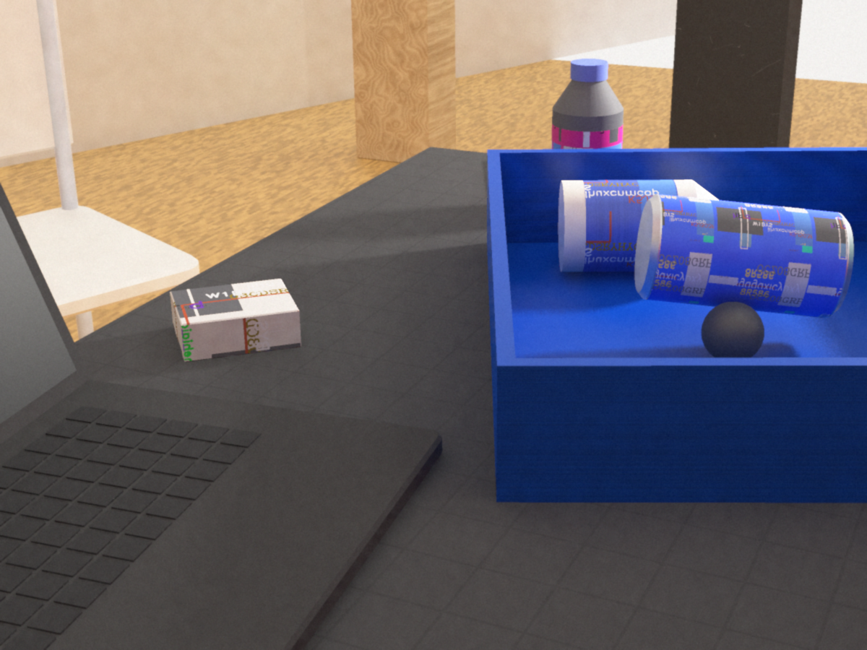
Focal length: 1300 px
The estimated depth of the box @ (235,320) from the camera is 82 cm.
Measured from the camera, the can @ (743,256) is 78 cm away.
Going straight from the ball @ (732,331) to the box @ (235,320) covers 31 cm.
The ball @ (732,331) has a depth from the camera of 77 cm.
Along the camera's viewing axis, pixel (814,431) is 63 cm out.
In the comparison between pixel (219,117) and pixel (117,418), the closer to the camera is pixel (117,418).
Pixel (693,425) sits 63 cm from the camera.
